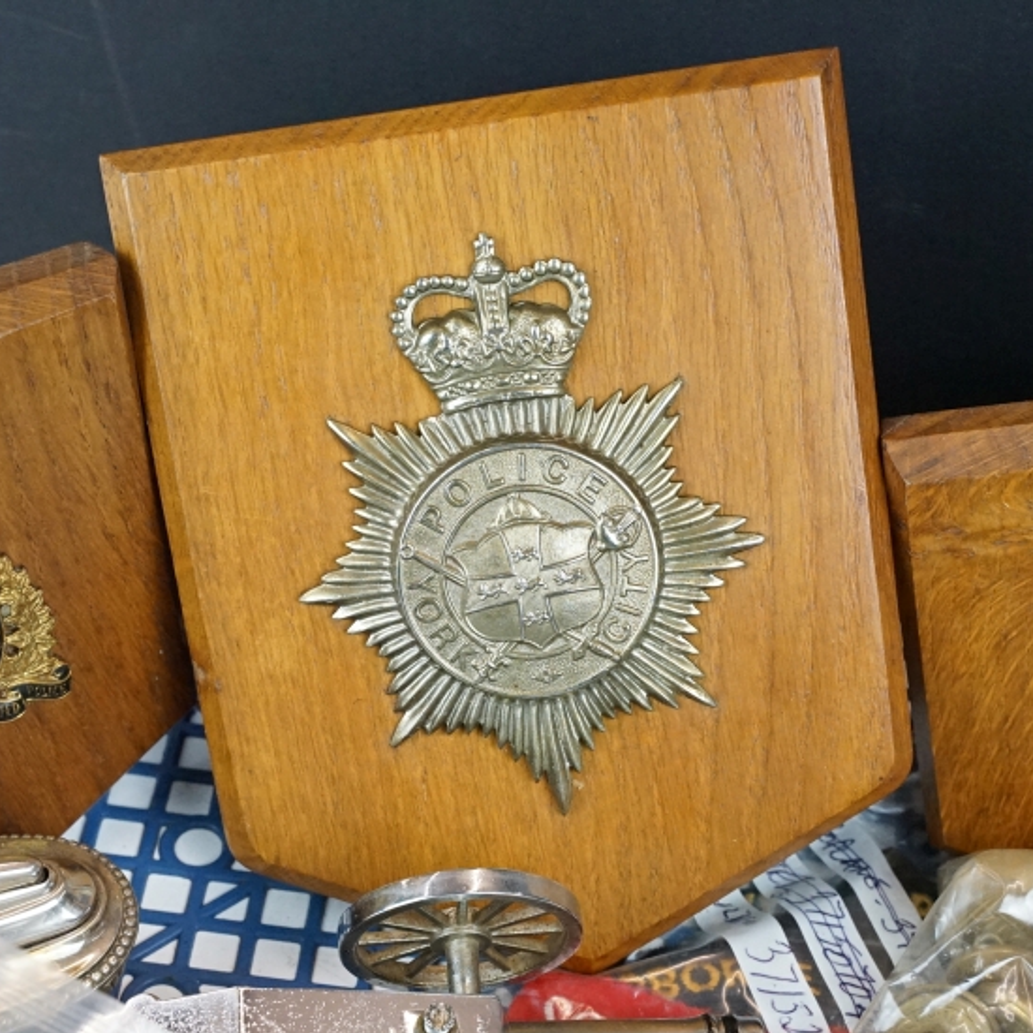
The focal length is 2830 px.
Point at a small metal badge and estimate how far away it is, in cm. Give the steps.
Position in the image: (526, 530)
Edge pixels: (474, 241), (566, 806)
Apparent span = sqrt((566 - 474)^2 + (806 - 241)^2) = 572 px
Actual span ≈ 11.3 cm
Distance = focal length * actual span / apparent span = 2830 * 11.3 / 572 = 55.9 cm
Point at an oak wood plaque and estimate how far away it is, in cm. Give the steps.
Position in the image: (526, 485)
Edge pixels: (434, 107), (641, 940)
Apparent span = sqrt((641 - 434)^2 + (940 - 107)^2) = 858 px
Actual span ≈ 16.9 cm
Distance = focal length * actual span / apparent span = 2830 * 16.9 / 858 = 55.7 cm
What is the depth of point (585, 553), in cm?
56.0
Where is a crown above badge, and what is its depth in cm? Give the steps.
Position in the image: (494, 331)
Edge pixels: (395, 344), (586, 314)
Apparent span = sqrt((586 - 395)^2 + (344 - 314)^2) = 193 px
Actual span ≈ 3.8 cm
Distance = focal length * actual span / apparent span = 2830 * 3.8 / 193 = 55.7 cm
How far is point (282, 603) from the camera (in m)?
0.563
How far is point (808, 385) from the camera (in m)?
0.558
